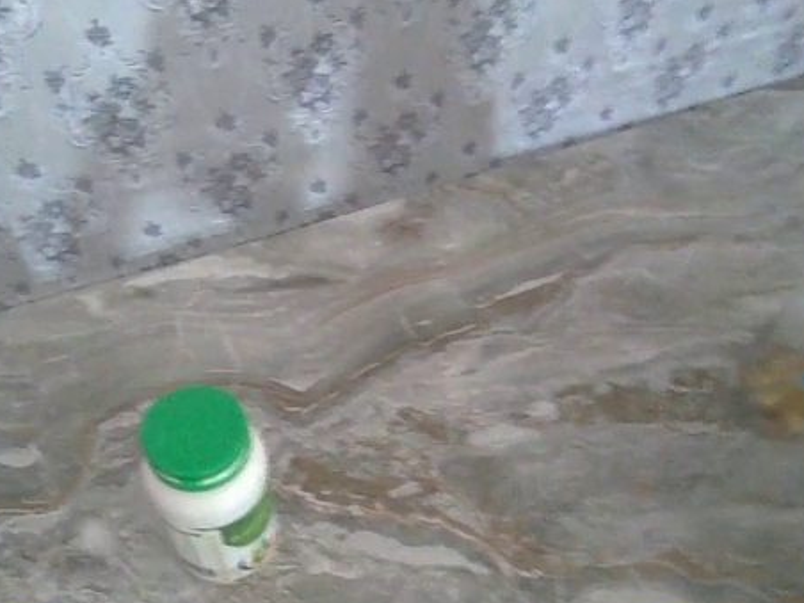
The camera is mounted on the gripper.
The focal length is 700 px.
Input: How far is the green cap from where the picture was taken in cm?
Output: 26.0 cm
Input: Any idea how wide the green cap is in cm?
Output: 4.0 cm
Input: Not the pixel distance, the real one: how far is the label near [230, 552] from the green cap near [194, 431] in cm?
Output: 6.6 cm
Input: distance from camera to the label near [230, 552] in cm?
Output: 29.8 cm
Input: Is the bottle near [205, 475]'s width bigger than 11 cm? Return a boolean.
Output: False
